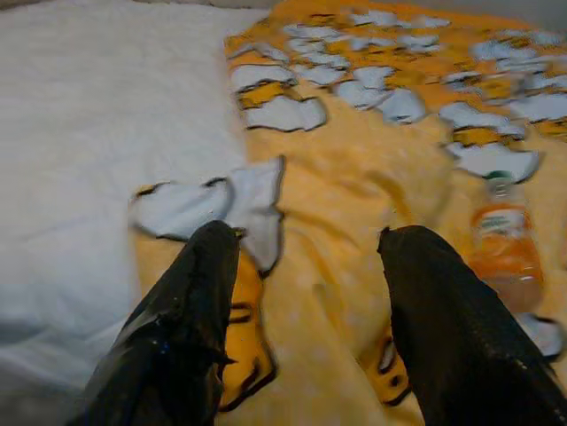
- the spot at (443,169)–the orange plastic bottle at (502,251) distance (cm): 10.4
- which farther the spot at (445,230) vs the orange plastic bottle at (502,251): spot at (445,230)
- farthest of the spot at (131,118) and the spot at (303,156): spot at (131,118)
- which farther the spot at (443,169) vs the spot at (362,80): spot at (362,80)
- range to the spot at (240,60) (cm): 65.7
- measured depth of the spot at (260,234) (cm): 32.7
